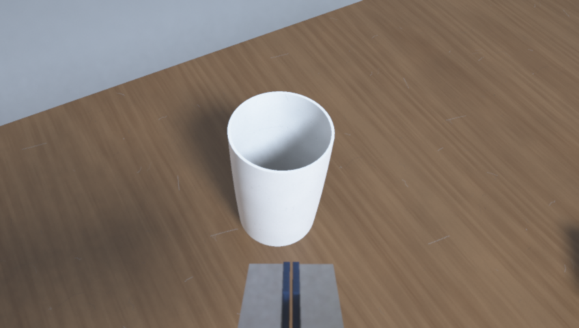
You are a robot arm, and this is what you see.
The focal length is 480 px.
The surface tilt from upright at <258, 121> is 1°.
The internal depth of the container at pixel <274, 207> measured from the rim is 77 mm.
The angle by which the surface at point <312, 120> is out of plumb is 1°.
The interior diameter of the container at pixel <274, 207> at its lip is 52 mm.
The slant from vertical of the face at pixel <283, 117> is 1°.
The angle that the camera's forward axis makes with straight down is 37°.
